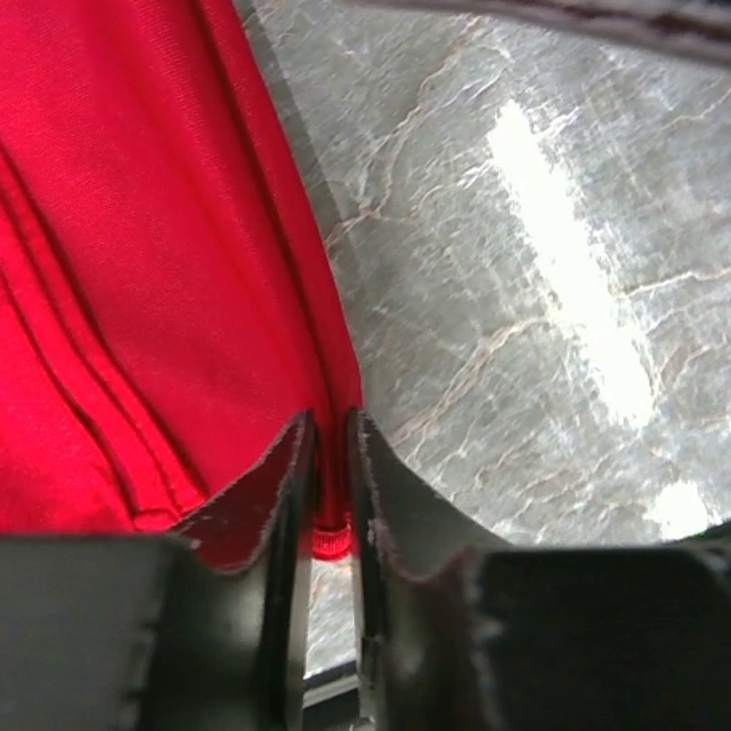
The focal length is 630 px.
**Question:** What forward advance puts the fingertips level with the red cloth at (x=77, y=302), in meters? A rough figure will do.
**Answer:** 0.03m

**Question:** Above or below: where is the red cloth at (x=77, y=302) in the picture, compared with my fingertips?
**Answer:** above

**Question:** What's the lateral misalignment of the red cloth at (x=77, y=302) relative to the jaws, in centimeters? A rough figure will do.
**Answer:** left by 6cm

